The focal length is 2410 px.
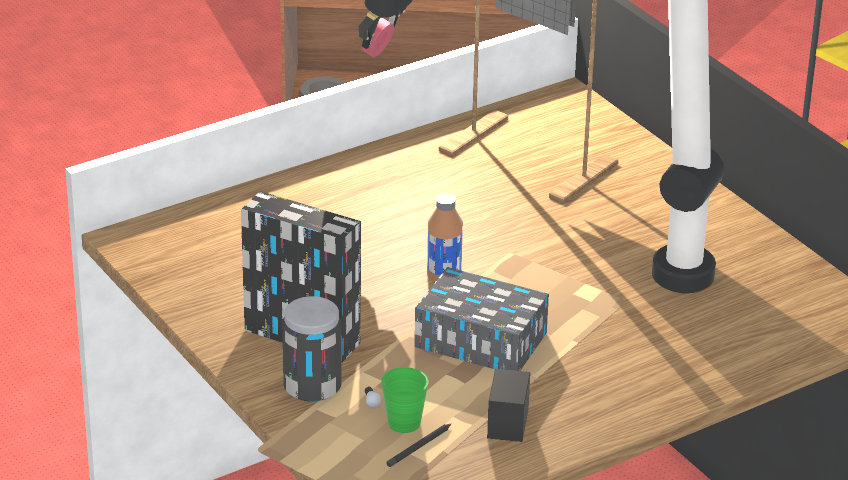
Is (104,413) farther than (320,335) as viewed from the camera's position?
Yes

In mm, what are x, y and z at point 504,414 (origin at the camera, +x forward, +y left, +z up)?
(3435, -115, -249)

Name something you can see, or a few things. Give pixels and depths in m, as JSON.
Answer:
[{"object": "box", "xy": [299, 264], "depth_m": 3.552}]

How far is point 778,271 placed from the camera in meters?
3.831

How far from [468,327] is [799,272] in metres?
0.591

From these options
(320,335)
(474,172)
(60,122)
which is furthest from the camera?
(60,122)

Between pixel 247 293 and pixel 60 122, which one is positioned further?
pixel 60 122

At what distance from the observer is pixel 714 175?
145.39 inches

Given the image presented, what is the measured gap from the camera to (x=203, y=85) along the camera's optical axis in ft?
18.010

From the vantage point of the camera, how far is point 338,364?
3.517m

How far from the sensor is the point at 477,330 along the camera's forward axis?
357.7cm

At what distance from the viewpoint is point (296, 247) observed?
3538 millimetres

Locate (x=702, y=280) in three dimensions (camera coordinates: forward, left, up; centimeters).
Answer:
(376.6, -43.5, -6.3)

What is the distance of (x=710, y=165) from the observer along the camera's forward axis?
145.33 inches

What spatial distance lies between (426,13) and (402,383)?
83.61 inches

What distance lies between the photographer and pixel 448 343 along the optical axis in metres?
3.613

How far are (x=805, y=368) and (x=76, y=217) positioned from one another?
3.867ft

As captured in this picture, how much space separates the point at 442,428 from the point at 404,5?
0.722m
